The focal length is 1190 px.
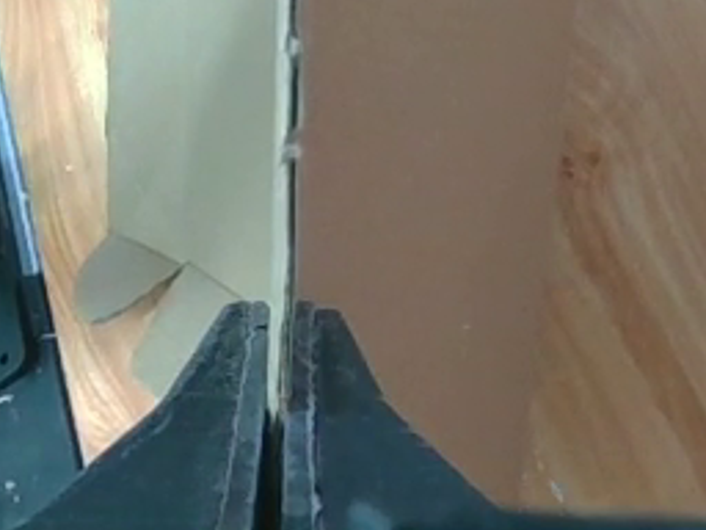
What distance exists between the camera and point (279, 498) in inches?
3.56

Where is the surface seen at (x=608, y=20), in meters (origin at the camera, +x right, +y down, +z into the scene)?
(0.101, -0.098, 0.473)

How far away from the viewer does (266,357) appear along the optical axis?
0.396 feet

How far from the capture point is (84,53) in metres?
0.644

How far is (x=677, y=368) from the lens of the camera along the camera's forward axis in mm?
424

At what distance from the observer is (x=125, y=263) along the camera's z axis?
58.0cm

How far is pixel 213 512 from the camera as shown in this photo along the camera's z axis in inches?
3.26

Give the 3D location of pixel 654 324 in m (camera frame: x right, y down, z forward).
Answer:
(0.107, 0.020, 0.432)

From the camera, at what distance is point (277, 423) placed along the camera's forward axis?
0.104m

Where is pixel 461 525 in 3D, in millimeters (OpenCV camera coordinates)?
(3, 8, 36)

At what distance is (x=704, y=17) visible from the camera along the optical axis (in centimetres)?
45.1

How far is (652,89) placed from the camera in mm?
456
